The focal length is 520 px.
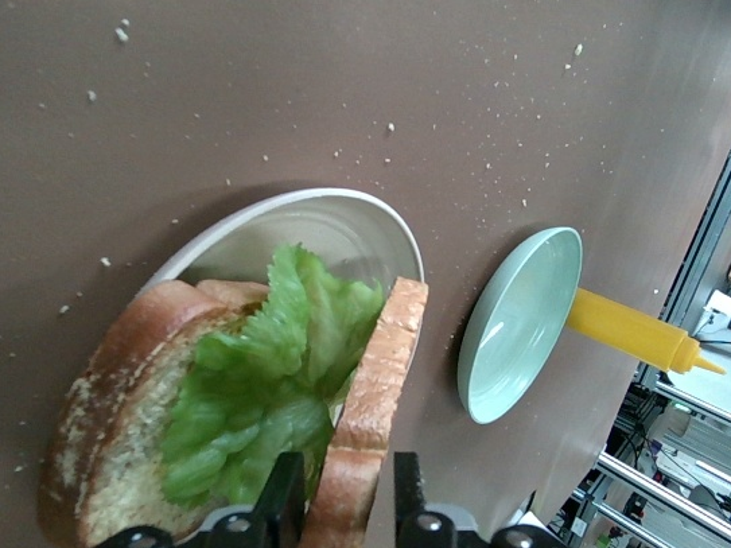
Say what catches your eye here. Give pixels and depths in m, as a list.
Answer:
- bottom bread slice (108,428): 0.162 m
- green lettuce leaf (263,373): 0.195 m

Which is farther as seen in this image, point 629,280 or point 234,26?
point 629,280

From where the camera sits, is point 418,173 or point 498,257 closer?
point 418,173

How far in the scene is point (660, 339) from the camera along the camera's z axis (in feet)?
1.705

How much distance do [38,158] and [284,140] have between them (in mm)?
96

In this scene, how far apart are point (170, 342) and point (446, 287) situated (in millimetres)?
255

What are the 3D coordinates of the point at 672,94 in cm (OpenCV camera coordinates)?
(39.4, -23.0, 65.7)

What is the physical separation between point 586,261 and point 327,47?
519 mm

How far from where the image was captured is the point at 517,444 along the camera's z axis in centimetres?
73.7

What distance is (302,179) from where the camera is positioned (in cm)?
24.6

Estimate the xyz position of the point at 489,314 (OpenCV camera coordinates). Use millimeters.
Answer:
(100, 33, 418)

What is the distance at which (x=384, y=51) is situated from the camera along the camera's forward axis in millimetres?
254

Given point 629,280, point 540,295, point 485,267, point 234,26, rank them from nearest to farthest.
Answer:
point 234,26
point 485,267
point 540,295
point 629,280

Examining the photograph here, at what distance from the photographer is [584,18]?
39.7 cm

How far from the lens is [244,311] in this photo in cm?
19.6

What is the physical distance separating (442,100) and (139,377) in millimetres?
224

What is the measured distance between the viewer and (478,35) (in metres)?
0.306

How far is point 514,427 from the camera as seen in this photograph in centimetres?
68.9
